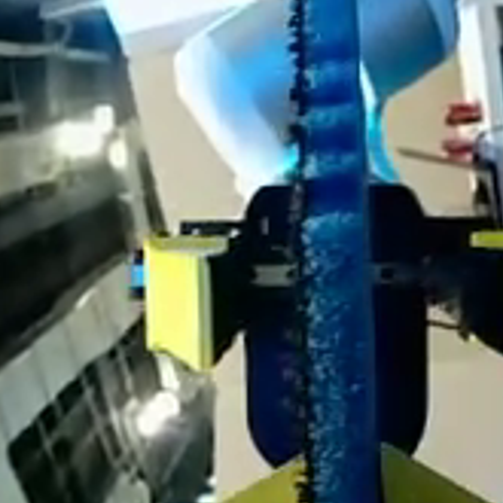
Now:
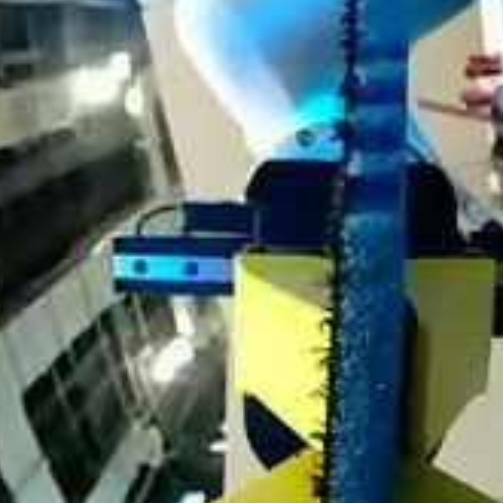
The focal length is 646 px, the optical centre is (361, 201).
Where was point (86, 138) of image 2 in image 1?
[70, 192]
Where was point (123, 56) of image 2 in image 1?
[107, 109]
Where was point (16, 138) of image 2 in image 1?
[0, 191]
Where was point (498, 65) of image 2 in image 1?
[478, 113]
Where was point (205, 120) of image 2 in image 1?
[198, 169]
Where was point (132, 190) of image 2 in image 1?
[116, 243]
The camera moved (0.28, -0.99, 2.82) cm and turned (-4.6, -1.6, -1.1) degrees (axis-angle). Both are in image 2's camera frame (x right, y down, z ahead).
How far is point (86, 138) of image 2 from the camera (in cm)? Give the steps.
In image 1: (70, 192)
Lens distortion: too large to triangulate
Depth: about 622.1 cm
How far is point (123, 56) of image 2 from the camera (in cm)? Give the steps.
In image 1: (107, 109)
Lens distortion: too large to triangulate
Depth: about 690.5 cm
